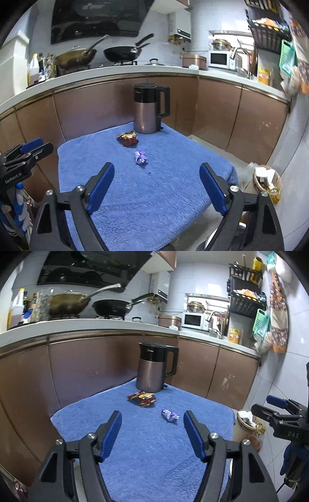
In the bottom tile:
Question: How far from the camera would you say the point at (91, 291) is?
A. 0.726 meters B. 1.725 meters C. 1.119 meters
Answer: A

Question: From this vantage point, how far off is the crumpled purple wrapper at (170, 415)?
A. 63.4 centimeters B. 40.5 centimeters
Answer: B

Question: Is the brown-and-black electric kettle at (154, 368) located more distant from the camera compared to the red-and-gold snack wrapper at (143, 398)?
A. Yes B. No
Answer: A

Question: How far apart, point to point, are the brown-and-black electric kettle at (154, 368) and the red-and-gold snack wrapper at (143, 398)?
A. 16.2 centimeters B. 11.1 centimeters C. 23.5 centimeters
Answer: A

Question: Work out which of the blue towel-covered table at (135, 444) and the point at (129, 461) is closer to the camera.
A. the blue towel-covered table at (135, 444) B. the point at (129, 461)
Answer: B

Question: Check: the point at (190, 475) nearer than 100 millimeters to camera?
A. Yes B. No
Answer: B

